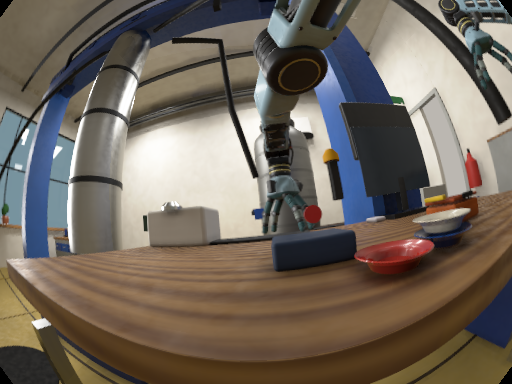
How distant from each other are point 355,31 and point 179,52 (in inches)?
161.23

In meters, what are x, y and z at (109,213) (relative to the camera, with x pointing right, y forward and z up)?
(-1.200, 1.194, -0.176)

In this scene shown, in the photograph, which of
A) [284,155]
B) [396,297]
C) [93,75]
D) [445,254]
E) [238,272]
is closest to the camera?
[396,297]

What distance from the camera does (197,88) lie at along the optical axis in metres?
4.587

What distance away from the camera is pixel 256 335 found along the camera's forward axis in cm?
10.5

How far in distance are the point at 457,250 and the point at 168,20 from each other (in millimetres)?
2921

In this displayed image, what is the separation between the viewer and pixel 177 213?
0.780m

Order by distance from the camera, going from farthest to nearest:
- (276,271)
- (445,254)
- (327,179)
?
(327,179) → (276,271) → (445,254)

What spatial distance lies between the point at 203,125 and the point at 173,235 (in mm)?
5038

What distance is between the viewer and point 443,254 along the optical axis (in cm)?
14.5

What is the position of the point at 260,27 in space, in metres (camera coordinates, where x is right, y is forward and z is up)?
(0.094, 2.834, 3.439)

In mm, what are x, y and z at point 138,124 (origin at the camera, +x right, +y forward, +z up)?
(-3962, 5146, 2276)

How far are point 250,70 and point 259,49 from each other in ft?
16.327

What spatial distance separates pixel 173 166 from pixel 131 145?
7.054 feet

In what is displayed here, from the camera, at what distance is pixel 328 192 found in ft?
14.821

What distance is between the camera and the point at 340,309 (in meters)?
0.122

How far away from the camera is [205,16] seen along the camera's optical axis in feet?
5.503

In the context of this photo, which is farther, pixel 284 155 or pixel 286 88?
pixel 284 155

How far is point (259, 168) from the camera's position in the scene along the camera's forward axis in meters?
2.824

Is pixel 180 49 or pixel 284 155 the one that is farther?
pixel 180 49

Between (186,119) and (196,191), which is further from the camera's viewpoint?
(186,119)

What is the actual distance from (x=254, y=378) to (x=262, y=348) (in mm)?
22

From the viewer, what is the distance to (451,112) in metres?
1.556
